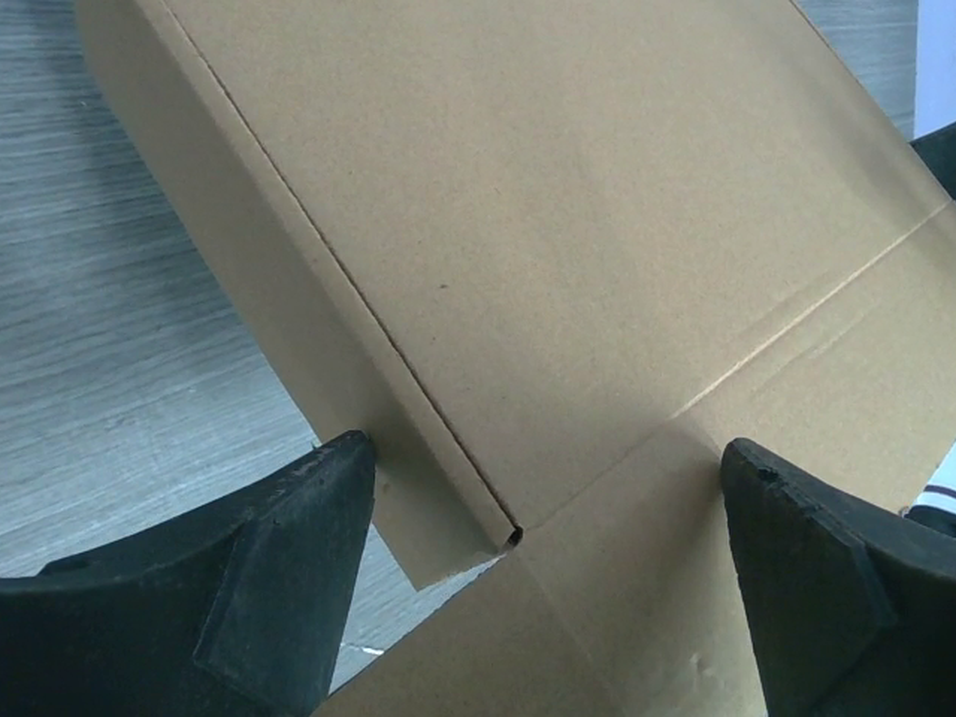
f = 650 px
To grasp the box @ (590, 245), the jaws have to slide right.
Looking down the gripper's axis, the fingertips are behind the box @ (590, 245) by 4.2 cm.
